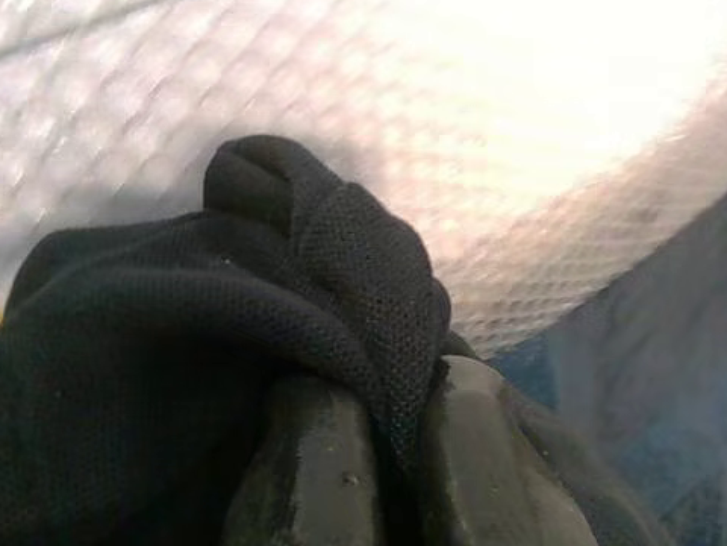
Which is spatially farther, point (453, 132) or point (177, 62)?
point (453, 132)

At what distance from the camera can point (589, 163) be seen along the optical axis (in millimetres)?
219

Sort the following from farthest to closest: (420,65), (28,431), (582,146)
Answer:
1. (582,146)
2. (420,65)
3. (28,431)

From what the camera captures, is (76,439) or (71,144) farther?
(71,144)

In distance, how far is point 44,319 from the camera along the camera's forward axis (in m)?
0.069

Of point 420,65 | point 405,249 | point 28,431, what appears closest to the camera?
point 28,431

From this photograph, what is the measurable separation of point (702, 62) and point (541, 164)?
0.257 ft

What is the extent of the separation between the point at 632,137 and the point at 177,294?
0.658 ft

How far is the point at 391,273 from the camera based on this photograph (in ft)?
0.273

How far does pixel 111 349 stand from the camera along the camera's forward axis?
2.75 inches

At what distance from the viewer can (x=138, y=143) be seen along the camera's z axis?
0.123 m

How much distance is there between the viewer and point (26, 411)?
66 mm

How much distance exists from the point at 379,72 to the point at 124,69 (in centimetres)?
5.9

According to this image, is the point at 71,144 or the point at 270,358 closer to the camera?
the point at 270,358

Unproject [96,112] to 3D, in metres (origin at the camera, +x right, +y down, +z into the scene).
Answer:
(-0.052, -0.031, 0.116)

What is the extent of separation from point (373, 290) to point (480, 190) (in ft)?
0.391

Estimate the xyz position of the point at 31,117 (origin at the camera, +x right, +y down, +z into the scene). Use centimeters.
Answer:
(-6.2, -2.9, 11.0)

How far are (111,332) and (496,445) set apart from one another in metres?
0.045

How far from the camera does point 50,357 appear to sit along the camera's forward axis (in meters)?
0.068

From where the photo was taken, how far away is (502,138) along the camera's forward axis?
0.184 metres

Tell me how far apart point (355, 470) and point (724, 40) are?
0.233 meters

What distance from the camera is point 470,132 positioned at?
0.175 m

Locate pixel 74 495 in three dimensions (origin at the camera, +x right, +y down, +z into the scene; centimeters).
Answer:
(-3.3, 2.6, 6.7)
